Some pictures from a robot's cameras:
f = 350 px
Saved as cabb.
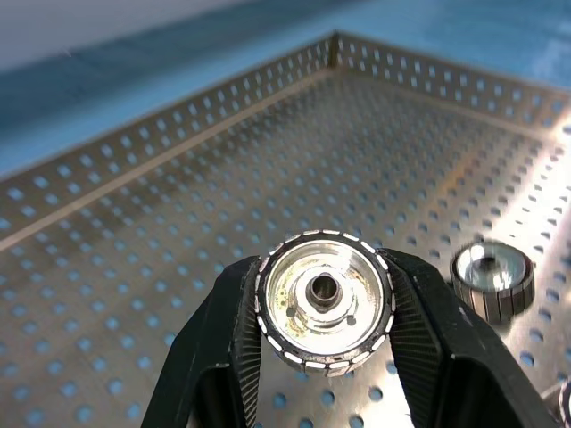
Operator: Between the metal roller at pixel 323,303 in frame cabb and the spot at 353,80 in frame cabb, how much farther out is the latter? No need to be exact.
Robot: 316 millimetres.
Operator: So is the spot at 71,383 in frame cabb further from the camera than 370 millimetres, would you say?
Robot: No.
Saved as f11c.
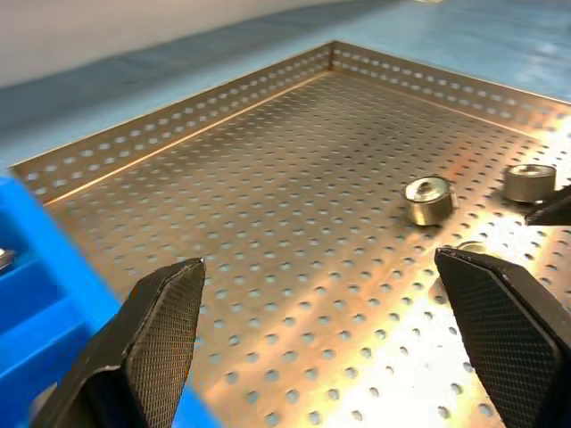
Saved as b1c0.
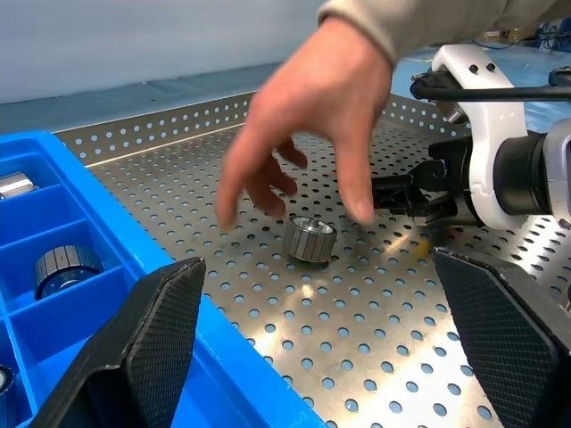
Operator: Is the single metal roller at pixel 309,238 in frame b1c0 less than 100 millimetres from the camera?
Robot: No.
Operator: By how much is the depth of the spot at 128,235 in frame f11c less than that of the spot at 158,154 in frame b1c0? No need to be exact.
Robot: 134 millimetres.
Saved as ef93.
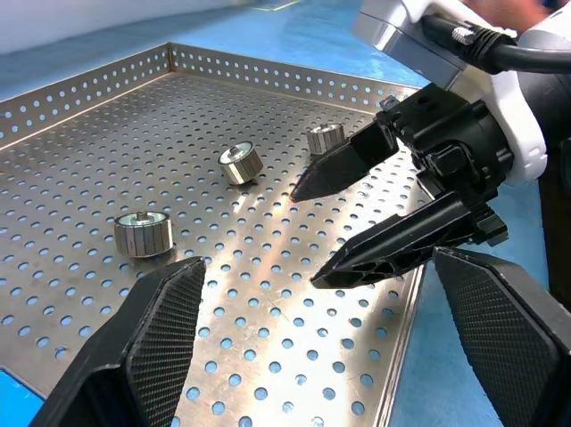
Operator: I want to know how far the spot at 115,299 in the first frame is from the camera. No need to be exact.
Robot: 207 millimetres.
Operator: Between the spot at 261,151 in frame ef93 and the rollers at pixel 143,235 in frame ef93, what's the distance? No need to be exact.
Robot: 157 millimetres.
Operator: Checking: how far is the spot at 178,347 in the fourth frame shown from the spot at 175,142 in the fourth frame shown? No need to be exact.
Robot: 299 millimetres.
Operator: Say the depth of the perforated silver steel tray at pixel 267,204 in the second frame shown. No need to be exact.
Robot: 299 millimetres.
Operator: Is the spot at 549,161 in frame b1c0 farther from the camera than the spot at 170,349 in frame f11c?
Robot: Yes.
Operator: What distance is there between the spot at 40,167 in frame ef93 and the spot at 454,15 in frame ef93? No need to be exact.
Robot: 335 millimetres.
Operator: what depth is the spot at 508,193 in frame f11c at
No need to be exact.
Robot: 298 millimetres.
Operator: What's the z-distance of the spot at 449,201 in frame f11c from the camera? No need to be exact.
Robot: 270 millimetres.
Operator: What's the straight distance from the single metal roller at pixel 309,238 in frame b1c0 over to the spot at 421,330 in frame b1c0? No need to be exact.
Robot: 94 millimetres.
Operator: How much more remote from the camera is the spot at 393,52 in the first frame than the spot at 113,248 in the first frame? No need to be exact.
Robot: 137 millimetres.
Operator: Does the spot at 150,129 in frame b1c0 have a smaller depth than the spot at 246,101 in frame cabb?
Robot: No.
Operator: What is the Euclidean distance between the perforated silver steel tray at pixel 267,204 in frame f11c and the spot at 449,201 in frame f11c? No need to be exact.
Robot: 145 millimetres.
